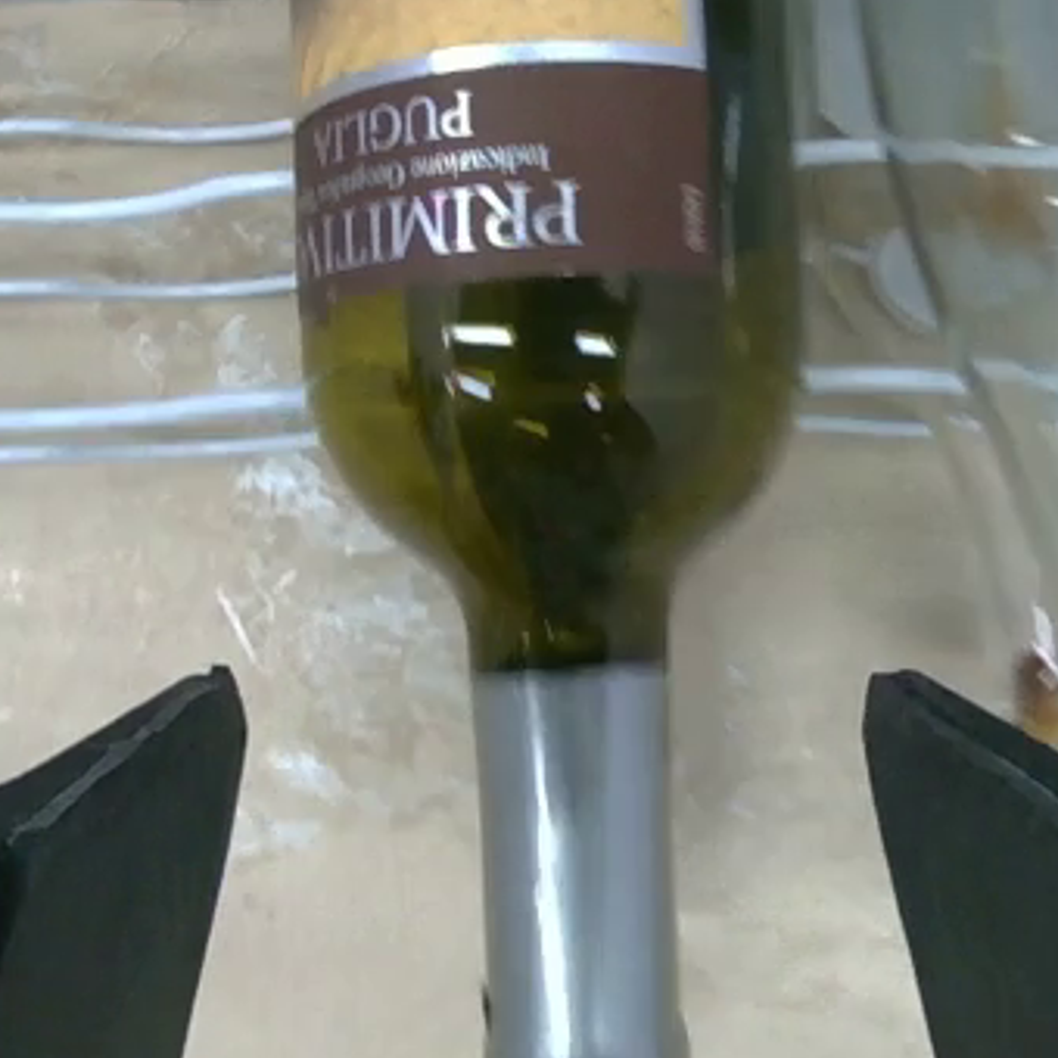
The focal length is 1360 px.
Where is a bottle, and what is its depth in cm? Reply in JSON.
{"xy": [546, 222], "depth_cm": 16.5}
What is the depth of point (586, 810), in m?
0.184
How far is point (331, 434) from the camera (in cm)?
18.8
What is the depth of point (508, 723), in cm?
18.7
